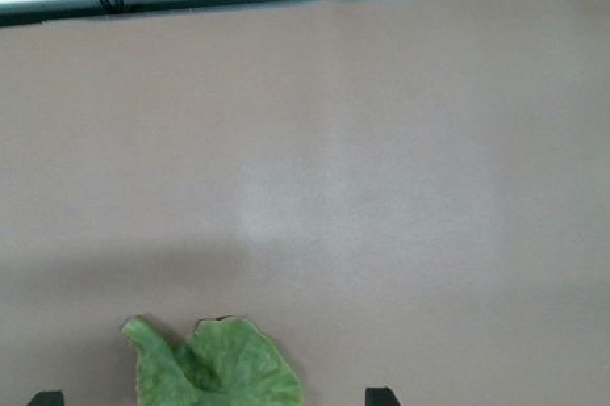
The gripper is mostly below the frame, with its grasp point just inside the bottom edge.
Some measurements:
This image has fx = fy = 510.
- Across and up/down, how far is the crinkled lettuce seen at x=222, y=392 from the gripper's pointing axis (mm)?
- left: 8 mm, then down: 99 mm
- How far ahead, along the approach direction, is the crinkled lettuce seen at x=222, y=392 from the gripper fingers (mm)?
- approx. 203 mm
